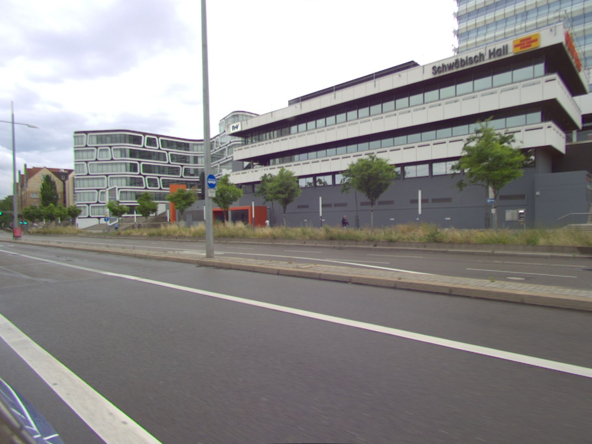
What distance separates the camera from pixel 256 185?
63536mm

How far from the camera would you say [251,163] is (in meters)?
64.4

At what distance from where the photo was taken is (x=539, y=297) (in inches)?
257

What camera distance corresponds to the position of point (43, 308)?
8.16 meters

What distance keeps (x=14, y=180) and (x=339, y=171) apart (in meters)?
36.9

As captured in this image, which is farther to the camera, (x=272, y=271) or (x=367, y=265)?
(x=367, y=265)

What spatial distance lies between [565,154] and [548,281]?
36.5 m

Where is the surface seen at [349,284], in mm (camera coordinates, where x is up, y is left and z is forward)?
(-1512, -1348, 9111)

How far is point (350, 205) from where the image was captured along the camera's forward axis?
49592 mm

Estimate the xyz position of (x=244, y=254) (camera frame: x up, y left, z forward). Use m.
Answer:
(-2.03, 3.27, 23.79)

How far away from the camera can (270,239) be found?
29.7m

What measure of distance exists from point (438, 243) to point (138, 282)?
49.3 ft

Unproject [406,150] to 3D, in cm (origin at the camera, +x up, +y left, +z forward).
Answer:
(799, -1277, 4207)

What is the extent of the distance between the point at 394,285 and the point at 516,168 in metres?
15.8

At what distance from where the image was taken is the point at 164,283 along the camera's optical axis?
36.7 feet

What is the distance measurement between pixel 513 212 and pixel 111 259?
35.1m

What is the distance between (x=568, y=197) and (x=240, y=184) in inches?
1848

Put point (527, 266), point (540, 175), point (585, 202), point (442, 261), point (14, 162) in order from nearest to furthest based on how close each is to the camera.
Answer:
point (527, 266) → point (442, 261) → point (585, 202) → point (540, 175) → point (14, 162)

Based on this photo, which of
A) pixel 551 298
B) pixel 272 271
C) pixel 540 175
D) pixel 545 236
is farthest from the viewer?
pixel 540 175

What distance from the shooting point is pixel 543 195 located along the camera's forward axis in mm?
32687

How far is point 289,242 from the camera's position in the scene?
92.2 ft

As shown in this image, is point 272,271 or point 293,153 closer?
point 272,271

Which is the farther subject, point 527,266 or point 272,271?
point 527,266
